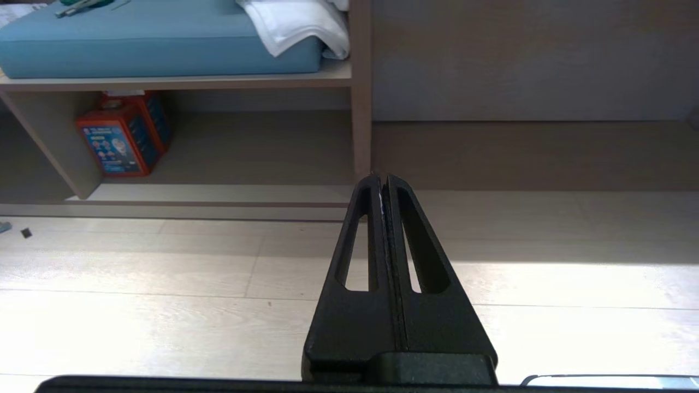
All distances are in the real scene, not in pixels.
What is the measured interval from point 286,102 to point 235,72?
54.5 cm

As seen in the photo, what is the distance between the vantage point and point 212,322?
0.80 m

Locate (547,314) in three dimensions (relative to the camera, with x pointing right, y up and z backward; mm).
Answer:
(438, -258, -788)

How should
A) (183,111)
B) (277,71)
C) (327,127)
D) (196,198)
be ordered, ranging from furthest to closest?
(183,111)
(327,127)
(196,198)
(277,71)

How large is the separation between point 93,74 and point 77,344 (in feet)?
1.96

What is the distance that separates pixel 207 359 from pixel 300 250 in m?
0.33

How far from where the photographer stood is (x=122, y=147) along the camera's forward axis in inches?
39.42

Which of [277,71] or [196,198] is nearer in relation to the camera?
[277,71]

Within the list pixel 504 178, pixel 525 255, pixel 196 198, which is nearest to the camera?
pixel 525 255

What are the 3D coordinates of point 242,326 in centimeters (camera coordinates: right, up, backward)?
(-24.6, -28.8, -79.5)

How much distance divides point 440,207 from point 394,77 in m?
0.51

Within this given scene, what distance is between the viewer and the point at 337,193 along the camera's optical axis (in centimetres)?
98.9

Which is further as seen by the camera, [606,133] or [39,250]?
[606,133]

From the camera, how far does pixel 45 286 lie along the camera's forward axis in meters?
0.89

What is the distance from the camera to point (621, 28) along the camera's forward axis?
1.10 metres

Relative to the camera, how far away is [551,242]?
93.1cm

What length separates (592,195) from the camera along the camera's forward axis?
3.426ft

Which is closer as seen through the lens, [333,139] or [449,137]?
[333,139]

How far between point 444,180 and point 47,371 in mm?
1088

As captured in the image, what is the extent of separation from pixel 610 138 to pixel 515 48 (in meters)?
0.47

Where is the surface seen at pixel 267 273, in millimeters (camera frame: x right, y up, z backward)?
(-213, -189, -894)

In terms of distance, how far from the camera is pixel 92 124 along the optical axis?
961mm

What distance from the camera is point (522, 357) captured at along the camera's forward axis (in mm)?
722
